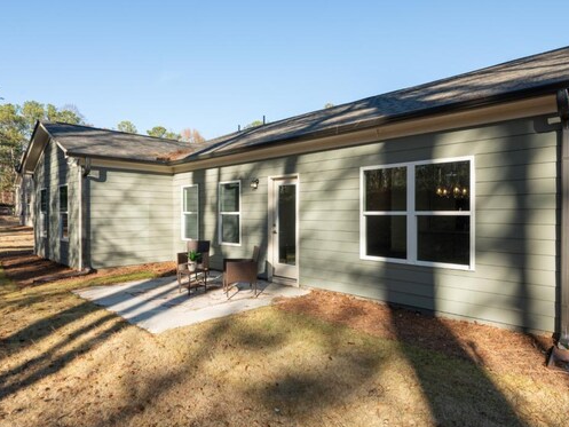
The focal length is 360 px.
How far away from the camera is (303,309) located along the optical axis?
5784 mm

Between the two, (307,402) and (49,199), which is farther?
(49,199)

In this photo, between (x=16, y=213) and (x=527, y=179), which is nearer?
(x=527, y=179)

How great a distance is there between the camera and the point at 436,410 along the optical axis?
9.41 feet

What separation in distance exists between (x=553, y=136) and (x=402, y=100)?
3.19m

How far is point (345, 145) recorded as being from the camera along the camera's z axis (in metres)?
6.47

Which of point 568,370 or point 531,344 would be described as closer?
point 568,370

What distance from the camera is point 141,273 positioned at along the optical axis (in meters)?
9.35

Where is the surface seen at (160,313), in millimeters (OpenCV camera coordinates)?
(-1885, 1533, 5652)

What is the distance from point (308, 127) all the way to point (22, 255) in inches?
468

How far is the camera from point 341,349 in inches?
164

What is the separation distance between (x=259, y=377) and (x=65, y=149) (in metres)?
8.50

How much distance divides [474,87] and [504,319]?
3517 mm

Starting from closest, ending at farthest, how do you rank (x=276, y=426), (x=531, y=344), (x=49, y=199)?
(x=276, y=426) → (x=531, y=344) → (x=49, y=199)

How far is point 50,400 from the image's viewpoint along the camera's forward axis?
3380 mm

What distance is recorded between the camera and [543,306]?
4.23m

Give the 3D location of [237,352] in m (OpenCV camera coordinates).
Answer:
(-0.53, 1.60, 4.18)

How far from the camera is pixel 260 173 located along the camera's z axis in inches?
324

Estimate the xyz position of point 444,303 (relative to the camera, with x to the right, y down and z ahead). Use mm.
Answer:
(2340, 1318, 5132)

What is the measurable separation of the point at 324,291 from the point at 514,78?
15.1 ft

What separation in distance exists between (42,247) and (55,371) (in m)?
10.3

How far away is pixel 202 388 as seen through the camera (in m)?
3.42

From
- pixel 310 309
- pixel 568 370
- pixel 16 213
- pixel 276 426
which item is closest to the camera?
pixel 276 426
